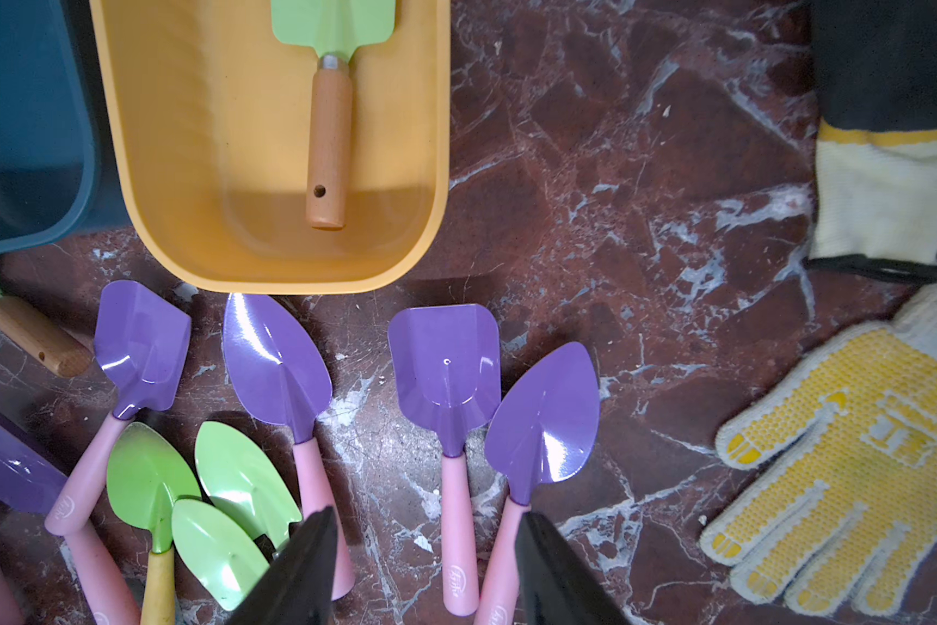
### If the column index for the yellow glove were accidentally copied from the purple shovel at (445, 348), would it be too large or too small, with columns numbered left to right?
too small

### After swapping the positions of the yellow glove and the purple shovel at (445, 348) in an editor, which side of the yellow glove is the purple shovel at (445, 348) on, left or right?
right

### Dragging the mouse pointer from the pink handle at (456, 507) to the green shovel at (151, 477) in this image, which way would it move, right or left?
left

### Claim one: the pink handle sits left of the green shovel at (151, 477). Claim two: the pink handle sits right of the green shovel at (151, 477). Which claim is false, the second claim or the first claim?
the first claim

